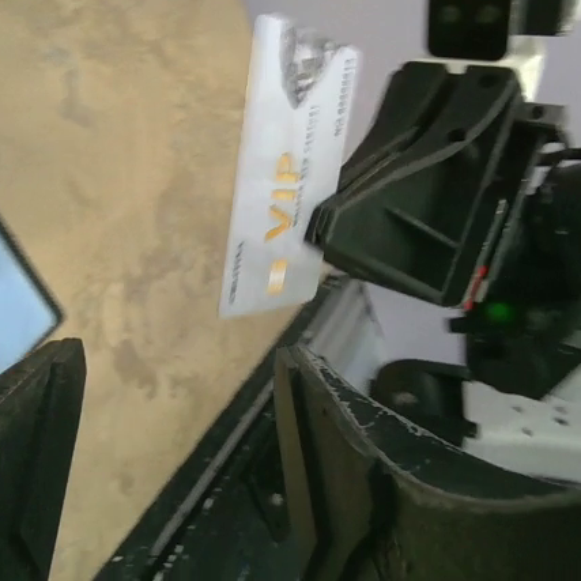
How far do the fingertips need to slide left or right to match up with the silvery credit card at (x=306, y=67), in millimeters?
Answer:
37 to the right
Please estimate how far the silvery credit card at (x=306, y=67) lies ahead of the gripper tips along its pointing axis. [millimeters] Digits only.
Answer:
74
